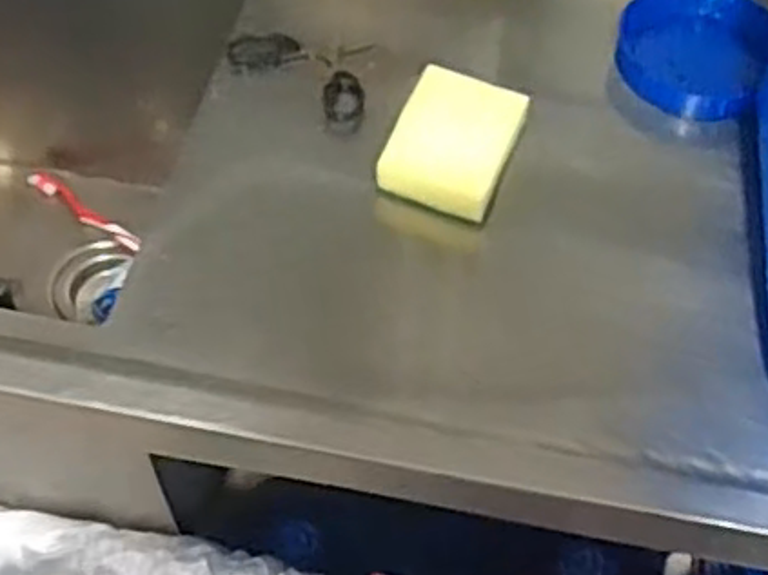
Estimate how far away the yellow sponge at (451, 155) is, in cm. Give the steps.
Endpoints: (475, 77), (421, 208)
Real span ≈ 9.5 cm
Span in the image = √((475 − 421)² + (208 − 77)²) = 142 px
Focal length ≈ 1060 px
Depth = focal length × real span / span in the image = 1060 × 9.5 / 142 = 70.9 cm
